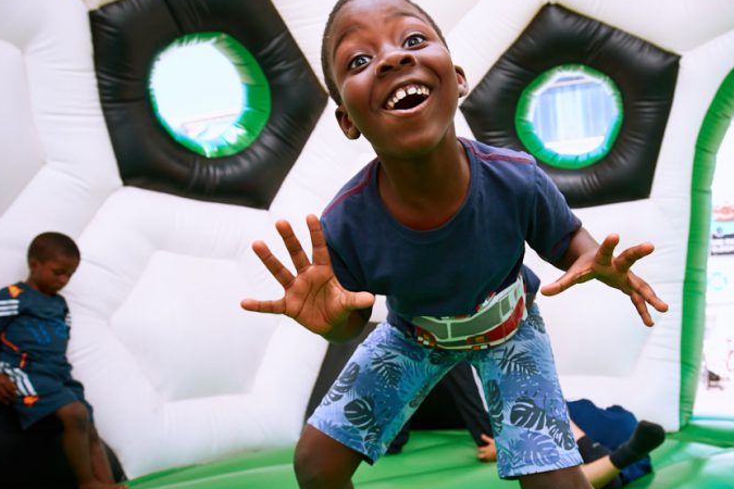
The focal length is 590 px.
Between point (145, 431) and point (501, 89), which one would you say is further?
point (501, 89)

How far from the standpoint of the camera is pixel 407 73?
702 millimetres

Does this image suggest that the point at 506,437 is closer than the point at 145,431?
Yes

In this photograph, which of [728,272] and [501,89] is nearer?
[501,89]

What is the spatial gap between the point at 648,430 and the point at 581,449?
0.35 metres

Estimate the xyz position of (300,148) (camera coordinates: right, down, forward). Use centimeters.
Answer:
(-23, -35, 223)

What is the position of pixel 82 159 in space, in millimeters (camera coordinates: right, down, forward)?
(-841, -251, 1904)

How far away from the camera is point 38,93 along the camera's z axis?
6.06 ft

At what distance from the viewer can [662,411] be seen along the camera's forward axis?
1.88m

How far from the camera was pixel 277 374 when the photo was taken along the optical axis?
2.07 metres

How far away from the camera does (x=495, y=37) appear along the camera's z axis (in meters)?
2.16

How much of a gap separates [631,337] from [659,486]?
2.82 ft

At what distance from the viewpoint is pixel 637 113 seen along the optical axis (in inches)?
81.0

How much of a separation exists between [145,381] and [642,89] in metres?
1.92

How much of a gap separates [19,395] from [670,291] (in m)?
1.94

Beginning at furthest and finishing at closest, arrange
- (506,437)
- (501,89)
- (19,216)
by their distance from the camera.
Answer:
(501,89), (19,216), (506,437)

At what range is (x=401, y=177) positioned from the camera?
775 millimetres

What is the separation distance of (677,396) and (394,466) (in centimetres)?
106

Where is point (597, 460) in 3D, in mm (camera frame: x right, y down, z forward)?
(506, 475, 1233)

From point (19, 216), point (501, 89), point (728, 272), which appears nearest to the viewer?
point (19, 216)

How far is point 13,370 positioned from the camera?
5.05 feet

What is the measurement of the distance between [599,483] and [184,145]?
1644 millimetres

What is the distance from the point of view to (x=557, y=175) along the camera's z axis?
2.14 m
